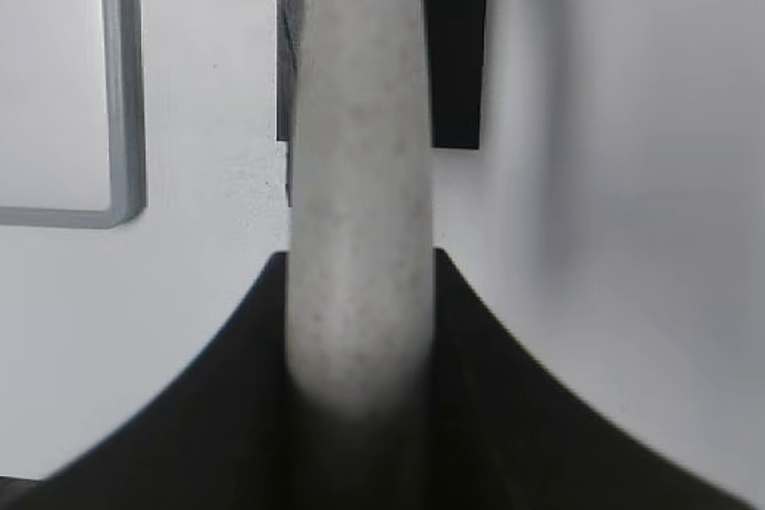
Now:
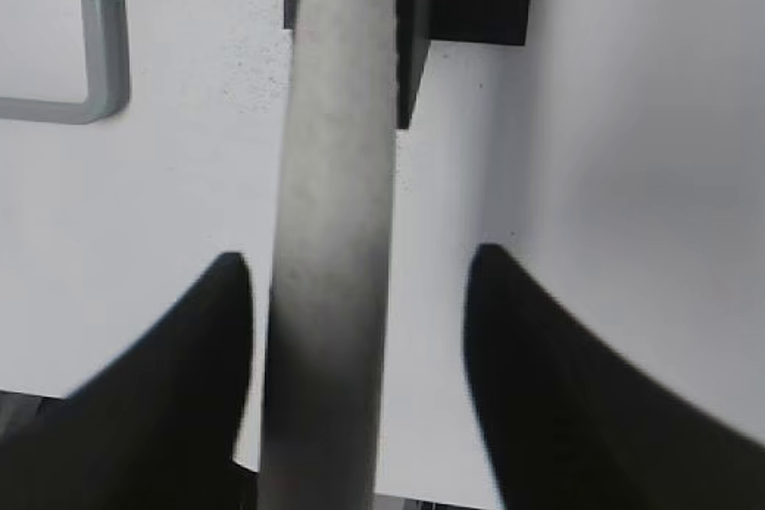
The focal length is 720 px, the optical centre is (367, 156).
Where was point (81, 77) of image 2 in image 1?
[105, 187]
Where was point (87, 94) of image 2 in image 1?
[109, 203]
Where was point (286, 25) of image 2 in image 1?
[279, 138]
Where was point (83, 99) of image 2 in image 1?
[105, 207]
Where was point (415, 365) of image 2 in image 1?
hidden
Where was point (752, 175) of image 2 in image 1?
[676, 250]
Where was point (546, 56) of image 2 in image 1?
[496, 156]
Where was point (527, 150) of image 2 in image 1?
[487, 236]
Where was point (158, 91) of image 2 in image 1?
[170, 198]
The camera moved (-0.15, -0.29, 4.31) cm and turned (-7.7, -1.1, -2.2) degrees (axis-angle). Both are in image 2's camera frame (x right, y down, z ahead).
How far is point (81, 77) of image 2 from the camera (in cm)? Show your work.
Same point in image 1: (105, 187)
Lens distortion: small
Without the rotation = (105, 187) rotated by (7.7, 1.1, 2.2) degrees = (120, 80)
Parallax in x = 120 - 81 = 39 px
Pixels from centre = 120 - 367 = -247 px
Depth = (focal length · move right - pixels from centre · move ahead) / parallax = (720 · (-0.15) - (-247) · 4.31) / 39 = (-108 - (-1064.57)) / 39 = 956.57 / 39 = 24.5 cm
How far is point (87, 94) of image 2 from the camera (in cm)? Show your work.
Same point in image 1: (109, 203)
Lens distortion: small
Without the rotation = (109, 203) rotated by (7.7, 1.1, 2.2) degrees = (124, 96)
Parallax in x = 124 - 87 = 37 px
Pixels from centre = 124 - 367 = -243 px
Depth = (focal length · move right - pixels from centre · move ahead) / parallax = (720 · (-0.15) - (-243) · 4.31) / 37 = (-108 - (-1047.33)) / 37 = 939.33 / 37 = 25.4 cm
